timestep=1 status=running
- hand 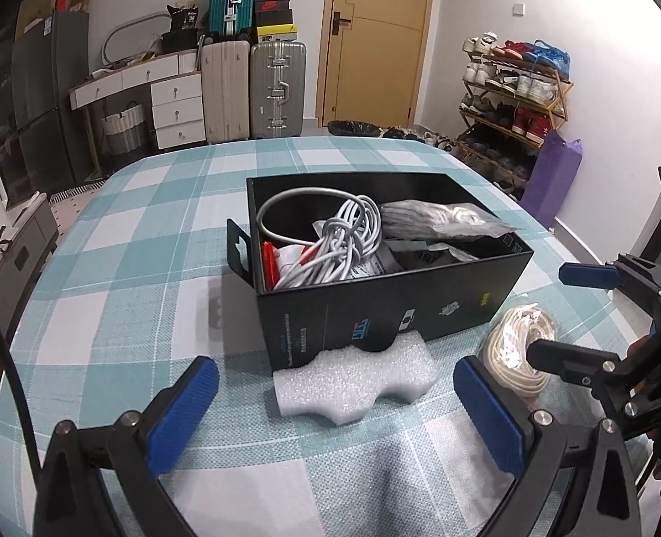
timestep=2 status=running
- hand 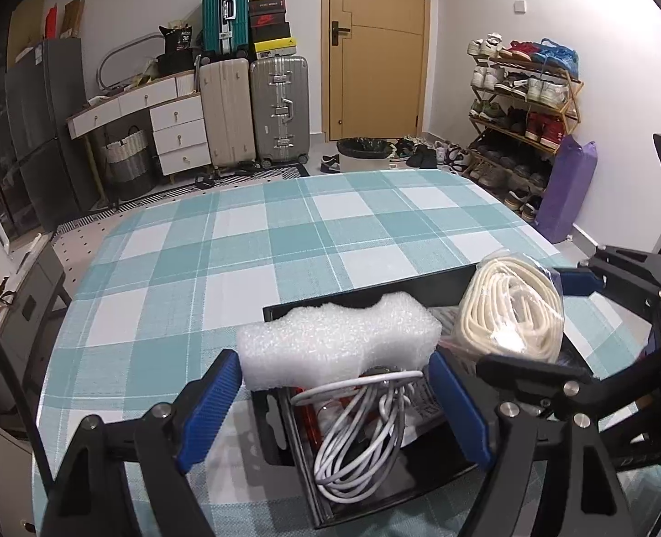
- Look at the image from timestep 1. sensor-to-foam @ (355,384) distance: 13.6 centimeters
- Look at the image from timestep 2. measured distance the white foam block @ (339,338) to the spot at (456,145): 207.7 centimeters
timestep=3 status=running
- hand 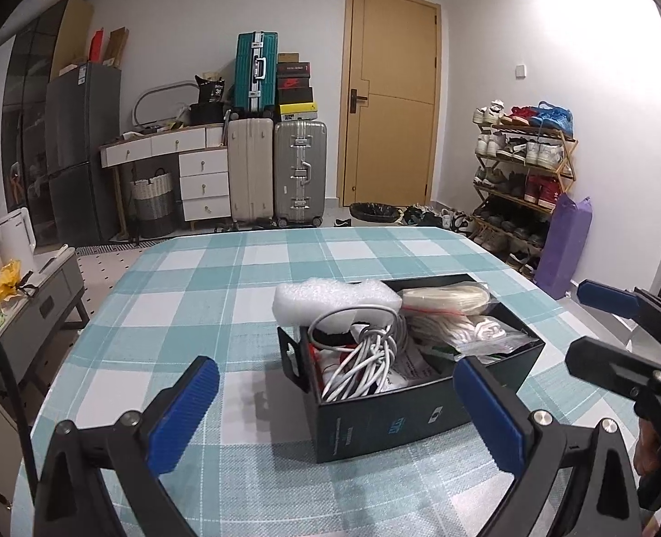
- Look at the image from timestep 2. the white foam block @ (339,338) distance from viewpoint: 12.0 centimeters
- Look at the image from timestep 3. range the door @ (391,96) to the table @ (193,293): 239.0 centimeters
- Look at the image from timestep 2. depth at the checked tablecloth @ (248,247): 32.3 centimeters
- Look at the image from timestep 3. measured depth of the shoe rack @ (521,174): 134.7 centimeters
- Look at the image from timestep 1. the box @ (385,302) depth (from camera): 13.6 centimeters
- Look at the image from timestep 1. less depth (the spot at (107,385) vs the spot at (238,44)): the spot at (107,385)
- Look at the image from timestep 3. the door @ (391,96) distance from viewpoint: 205.2 centimeters
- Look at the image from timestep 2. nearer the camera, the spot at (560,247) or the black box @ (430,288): the black box @ (430,288)
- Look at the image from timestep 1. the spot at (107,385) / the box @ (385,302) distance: 18.7 centimeters
